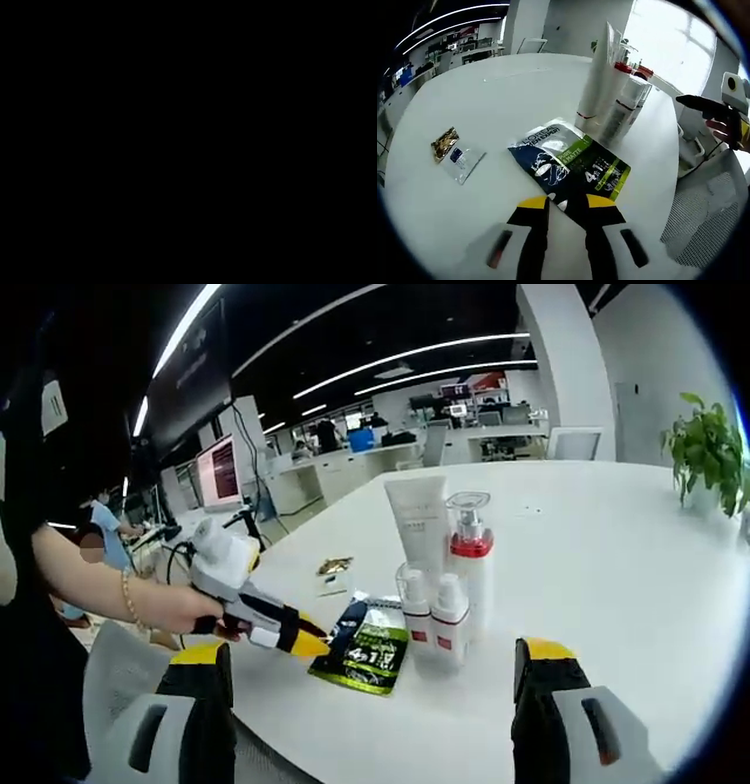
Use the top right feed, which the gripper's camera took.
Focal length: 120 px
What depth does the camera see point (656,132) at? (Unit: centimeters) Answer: Its depth is about 28.9 centimeters.
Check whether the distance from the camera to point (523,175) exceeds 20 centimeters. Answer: no
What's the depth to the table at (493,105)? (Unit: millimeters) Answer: Roughly 232 millimeters from the viewpoint.
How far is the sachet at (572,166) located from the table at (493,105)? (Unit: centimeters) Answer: I get 21.5 centimeters.
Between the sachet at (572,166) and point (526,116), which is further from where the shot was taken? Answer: Point (526,116), it's more distant.
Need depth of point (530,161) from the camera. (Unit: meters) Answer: It's 0.154 meters away.
